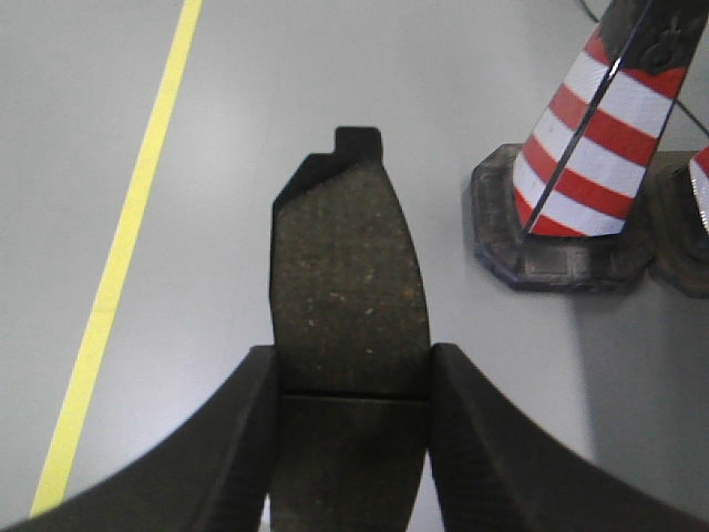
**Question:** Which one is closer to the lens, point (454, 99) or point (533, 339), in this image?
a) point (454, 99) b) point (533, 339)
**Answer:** b)

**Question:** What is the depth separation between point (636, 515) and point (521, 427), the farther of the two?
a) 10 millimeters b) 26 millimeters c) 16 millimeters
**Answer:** b)

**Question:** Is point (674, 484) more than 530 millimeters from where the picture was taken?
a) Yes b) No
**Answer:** a)

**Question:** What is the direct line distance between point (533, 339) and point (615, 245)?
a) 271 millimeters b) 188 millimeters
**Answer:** a)

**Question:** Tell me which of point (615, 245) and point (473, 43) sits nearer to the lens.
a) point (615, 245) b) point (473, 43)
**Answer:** a)

